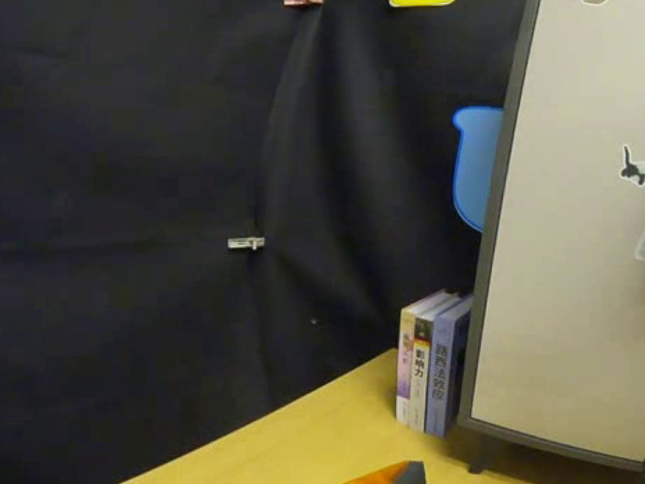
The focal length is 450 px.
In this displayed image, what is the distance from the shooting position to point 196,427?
3.585 feet

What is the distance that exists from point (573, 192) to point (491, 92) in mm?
530

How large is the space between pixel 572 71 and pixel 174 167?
0.835 m

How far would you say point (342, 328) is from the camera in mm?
1164

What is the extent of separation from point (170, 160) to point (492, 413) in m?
0.857

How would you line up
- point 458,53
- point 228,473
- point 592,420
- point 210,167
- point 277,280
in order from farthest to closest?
point 277,280, point 210,167, point 458,53, point 228,473, point 592,420

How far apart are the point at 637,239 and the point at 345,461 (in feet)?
1.985

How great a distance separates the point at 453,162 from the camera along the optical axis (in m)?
0.921

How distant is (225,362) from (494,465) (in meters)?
0.750

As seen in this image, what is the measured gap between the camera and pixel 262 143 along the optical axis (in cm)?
111.0

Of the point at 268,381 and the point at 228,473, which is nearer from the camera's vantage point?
the point at 228,473

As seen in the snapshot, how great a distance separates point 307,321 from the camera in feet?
3.971

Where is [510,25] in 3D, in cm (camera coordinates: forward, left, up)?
(79.9, -35.1, 54.2)

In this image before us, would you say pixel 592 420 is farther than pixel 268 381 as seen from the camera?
No

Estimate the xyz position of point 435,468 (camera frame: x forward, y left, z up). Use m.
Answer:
(0.635, -0.150, -0.422)

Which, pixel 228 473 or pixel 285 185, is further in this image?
pixel 285 185

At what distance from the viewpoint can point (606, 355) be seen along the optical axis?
41.2cm

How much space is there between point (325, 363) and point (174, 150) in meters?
0.738

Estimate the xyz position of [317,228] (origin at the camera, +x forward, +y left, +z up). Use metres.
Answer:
(1.139, 0.013, 0.037)

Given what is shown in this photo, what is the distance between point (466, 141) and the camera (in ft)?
2.938

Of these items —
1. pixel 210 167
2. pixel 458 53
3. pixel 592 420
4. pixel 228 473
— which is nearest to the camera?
pixel 592 420

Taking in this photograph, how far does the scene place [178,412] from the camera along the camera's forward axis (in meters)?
1.056

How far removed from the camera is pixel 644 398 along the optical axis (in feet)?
1.263
